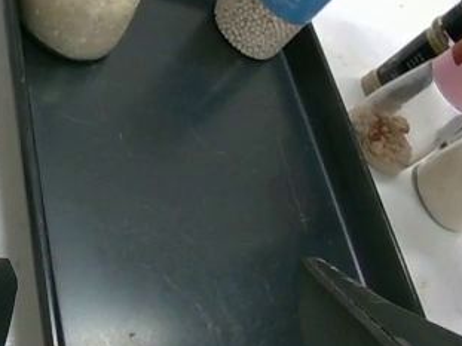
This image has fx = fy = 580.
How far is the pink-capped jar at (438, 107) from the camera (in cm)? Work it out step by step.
True span: about 5.3 cm
Endpoints: (413, 70), (455, 133)
Apparent span = sqrt((455 - 413)^2 + (133 - 70)^2) = 76 px
Depth = focal length * true span / apparent span = 580 * 5.3 / 76 = 40.4 cm
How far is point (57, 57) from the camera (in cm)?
32.5
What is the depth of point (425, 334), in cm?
9.1
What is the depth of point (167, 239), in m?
0.307
